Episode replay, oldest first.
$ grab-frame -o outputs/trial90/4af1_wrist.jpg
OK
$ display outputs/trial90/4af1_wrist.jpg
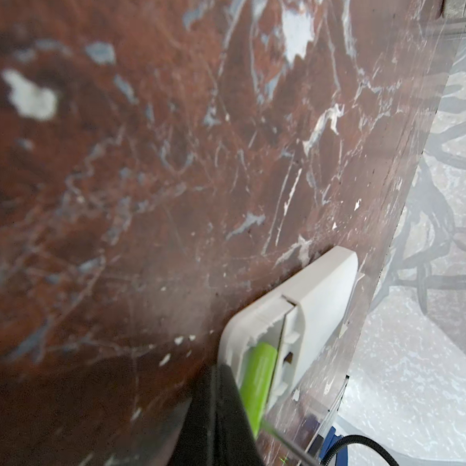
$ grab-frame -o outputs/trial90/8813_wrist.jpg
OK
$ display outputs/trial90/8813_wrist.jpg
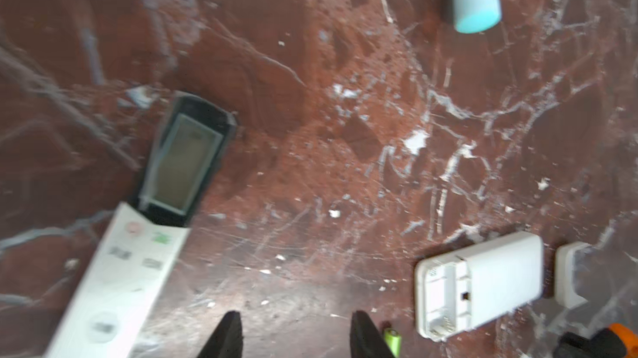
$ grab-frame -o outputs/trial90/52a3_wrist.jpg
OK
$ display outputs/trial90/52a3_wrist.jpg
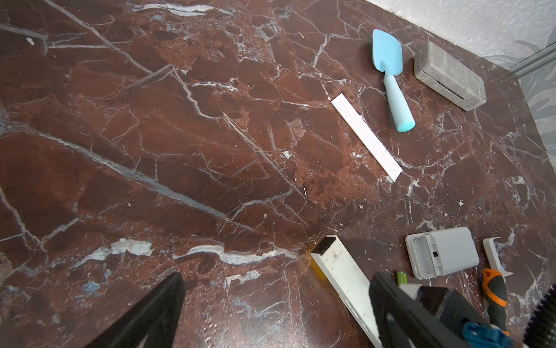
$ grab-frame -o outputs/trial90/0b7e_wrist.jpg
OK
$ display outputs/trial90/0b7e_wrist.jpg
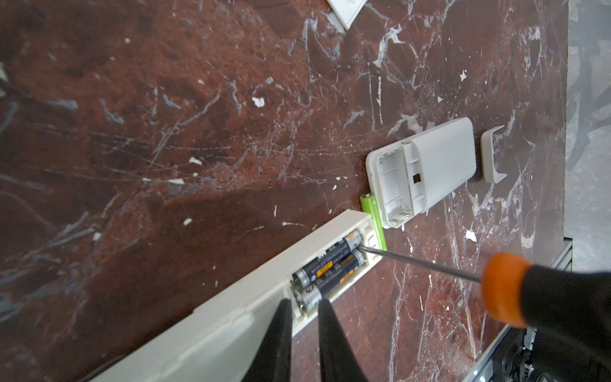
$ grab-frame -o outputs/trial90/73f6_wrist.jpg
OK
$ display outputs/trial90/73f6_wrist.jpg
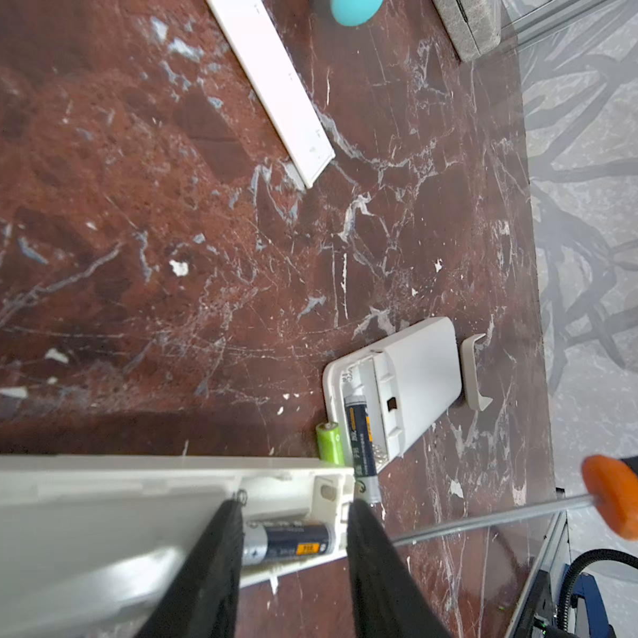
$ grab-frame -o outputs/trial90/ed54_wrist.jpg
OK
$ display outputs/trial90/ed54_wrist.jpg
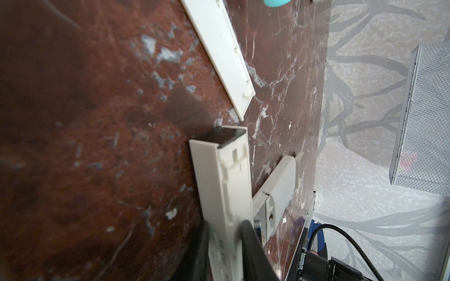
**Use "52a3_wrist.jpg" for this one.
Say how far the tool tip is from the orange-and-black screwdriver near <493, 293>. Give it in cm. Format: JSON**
{"value_cm": 38.5}

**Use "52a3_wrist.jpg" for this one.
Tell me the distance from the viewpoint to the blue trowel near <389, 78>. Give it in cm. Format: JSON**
{"value_cm": 34.3}

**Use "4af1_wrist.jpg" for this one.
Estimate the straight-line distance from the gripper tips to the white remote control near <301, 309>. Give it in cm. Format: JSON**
{"value_cm": 4.7}

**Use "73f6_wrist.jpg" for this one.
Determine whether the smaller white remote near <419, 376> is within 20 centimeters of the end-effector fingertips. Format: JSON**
{"value": true}

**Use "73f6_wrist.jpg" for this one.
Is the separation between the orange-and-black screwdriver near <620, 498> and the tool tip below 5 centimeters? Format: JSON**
{"value": false}

